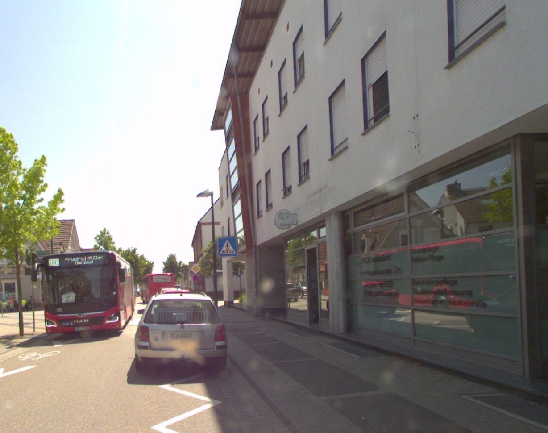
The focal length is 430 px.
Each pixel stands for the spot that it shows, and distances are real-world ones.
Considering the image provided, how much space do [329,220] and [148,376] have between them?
21.4 feet

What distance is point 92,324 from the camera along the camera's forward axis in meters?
13.2

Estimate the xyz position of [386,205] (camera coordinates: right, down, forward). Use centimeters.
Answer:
(215, -17, 969)

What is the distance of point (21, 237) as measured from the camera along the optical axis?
1401 centimetres

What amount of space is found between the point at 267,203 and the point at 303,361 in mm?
10148

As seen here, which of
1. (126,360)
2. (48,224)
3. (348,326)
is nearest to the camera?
(126,360)

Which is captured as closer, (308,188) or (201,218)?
(308,188)

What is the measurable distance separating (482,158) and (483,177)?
1.72 metres

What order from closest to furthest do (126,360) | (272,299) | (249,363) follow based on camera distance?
(249,363)
(126,360)
(272,299)

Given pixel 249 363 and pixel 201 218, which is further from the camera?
pixel 201 218

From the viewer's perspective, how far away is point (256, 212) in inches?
777

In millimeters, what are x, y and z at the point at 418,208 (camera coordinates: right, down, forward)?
(2506, -69, 8825)

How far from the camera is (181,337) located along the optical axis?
6987 millimetres

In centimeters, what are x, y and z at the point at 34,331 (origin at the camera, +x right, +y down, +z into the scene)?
(-961, 444, 1543)

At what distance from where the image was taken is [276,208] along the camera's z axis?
16403 millimetres

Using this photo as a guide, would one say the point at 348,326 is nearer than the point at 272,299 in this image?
Yes

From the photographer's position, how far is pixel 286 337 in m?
12.0

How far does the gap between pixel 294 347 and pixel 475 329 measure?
4150 mm

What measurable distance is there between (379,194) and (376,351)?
315 centimetres

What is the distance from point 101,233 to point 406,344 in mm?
48461

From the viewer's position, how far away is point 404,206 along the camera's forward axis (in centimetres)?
895

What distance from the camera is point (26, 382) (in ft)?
20.8

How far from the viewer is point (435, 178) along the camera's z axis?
8675mm
